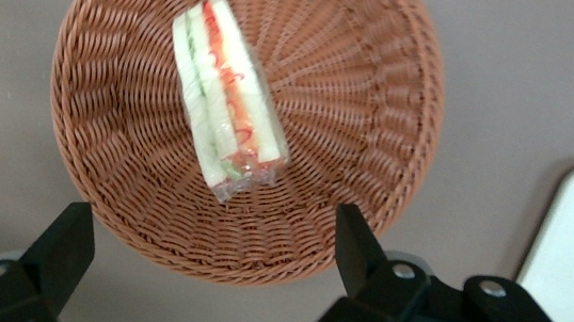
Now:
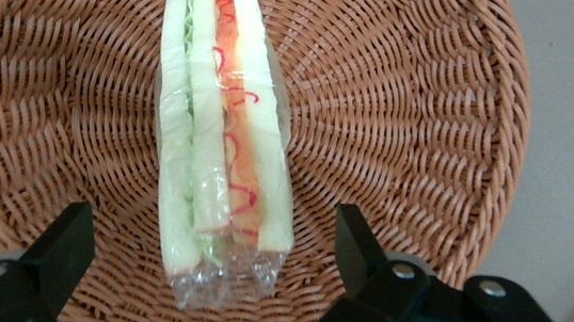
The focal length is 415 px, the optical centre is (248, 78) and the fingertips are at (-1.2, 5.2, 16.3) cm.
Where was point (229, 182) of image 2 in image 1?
[234, 129]
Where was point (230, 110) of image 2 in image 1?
[227, 87]
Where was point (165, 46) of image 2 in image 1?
[179, 59]
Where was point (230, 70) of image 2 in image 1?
[222, 63]
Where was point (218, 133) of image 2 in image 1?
[221, 102]
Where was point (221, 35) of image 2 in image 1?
[212, 43]
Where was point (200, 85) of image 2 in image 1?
[205, 77]
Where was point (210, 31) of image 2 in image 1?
[205, 41]
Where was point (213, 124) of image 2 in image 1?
[217, 96]
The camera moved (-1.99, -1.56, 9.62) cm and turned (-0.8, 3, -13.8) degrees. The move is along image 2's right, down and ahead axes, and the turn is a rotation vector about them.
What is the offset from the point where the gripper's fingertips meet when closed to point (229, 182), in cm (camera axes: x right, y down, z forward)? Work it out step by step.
In image 1: (234, 129)
Lens distortion: small
With the camera's turn undone = (234, 129) rotated by (0.8, -3, 13.8) degrees = (201, 116)
Shift in y = 116 - 182 = -66 px
Pixels from centre = 116 - 78 = 38 px
Depth = (focal length · move down - pixels from centre · move ahead) / shift = (415 · (-1.56) - 38 · 9.62) / (-66) = (-647.4 - 365.56) / (-66) = -1012.96 / (-66) = 15.3 cm
Right of the camera = (x - centre x) · depth / focal length = (229 - 248) · 15.3 / 415 = -0.7 cm
Down from the camera = (y - centre y) · depth / focal length = (182 - 78) · 15.3 / 415 = 3.8 cm
Offset = (right, down, depth) - fingertips = (-0.7, 3.8, 15.3) - (-1.2, 5.2, 16.3) = (0.5, -1.4, -1.0) cm
Between the fingers? maybe
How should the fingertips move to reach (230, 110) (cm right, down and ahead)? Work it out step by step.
In image 1: (227, 87)
Lens distortion: small
With the camera's turn undone = (227, 87) rotated by (0.8, -3, 13.8) degrees = (204, 73)
Shift in y = 73 - 110 = -37 px
Pixels from centre = 73 - 78 = -5 px
Depth = (focal length · move down - pixels from centre · move ahead) / shift = (415 · (-1.56) - (-5) · 9.62) / (-37) = (-647.4 - (-48.1)) / (-37) = -599.3 / (-37) = 16.2 cm
Right of the camera = (x - centre x) · depth / focal length = (230 - 248) · 16.2 / 415 = -0.7 cm
Down from the camera = (y - centre y) · depth / focal length = (110 - 78) · 16.2 / 415 = 1.2 cm
Offset = (right, down, depth) - fingertips = (-0.7, 1.2, 16.2) - (-1.2, 5.2, 16.3) = (0.5, -4.0, -0.1) cm
Between the fingers? no
